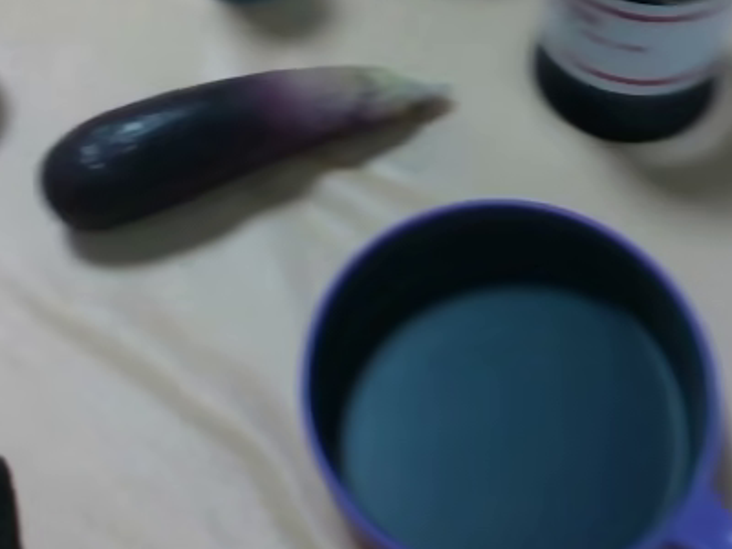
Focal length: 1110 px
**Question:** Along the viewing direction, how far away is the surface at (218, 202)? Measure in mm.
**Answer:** The depth is 463 millimetres.

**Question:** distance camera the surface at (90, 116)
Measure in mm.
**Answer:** 487 millimetres, roughly.

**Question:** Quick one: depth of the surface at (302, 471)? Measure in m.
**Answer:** 0.406 metres.

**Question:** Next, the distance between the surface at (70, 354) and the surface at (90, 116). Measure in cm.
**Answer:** My estimate is 11.3 centimetres.

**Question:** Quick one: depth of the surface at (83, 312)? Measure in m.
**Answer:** Looks like 0.441 metres.

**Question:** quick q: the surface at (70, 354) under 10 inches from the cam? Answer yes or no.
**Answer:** no

